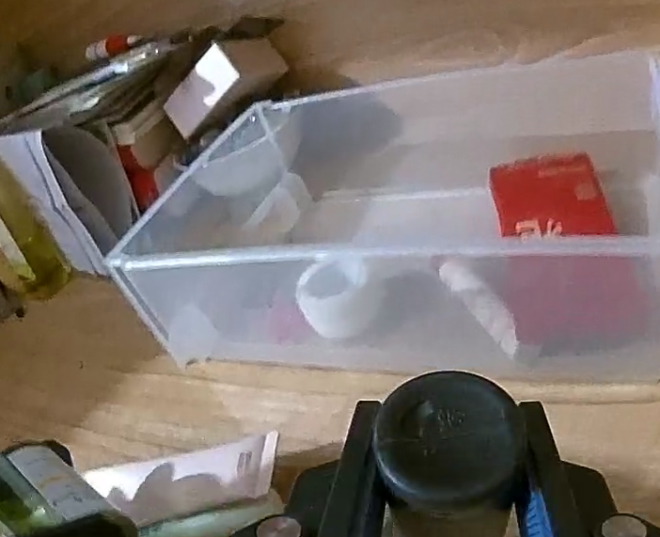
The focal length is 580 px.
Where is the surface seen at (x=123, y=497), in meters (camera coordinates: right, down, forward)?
(-0.096, 0.099, 0.235)

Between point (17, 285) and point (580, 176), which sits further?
point (17, 285)

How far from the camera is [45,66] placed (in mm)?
544

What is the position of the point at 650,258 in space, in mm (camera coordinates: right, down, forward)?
(98, -3, 159)

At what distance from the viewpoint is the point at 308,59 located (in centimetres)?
44.2

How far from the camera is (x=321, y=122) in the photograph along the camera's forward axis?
14.44 inches

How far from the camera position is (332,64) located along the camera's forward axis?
43.8 cm

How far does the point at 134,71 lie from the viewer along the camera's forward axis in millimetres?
387

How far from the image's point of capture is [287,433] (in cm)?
25.5

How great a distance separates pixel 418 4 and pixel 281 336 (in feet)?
0.850

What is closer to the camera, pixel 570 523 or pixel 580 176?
pixel 570 523

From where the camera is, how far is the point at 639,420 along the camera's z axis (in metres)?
0.188

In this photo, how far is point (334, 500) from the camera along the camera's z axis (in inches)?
3.42

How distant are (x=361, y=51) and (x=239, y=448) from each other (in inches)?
12.31

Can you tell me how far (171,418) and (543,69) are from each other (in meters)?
0.271

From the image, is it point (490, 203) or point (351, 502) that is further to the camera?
point (490, 203)

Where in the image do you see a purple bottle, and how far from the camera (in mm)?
(449, 473), 93 mm

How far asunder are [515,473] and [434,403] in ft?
0.065
